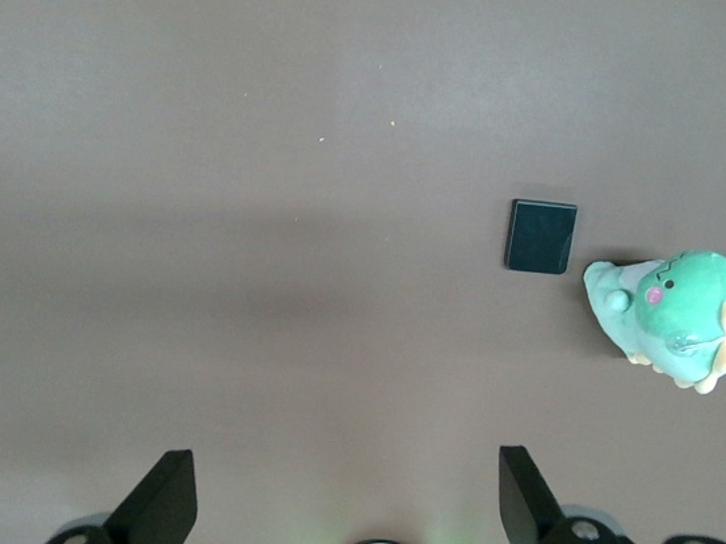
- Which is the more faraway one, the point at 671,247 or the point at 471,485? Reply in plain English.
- It's the point at 471,485.
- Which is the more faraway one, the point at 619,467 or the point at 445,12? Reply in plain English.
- It's the point at 619,467.
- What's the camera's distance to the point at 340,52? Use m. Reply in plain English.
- I'd say 0.569 metres.
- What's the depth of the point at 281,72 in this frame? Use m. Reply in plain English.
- Looks like 0.578 metres.
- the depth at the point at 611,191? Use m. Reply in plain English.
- Depth: 0.590 metres.
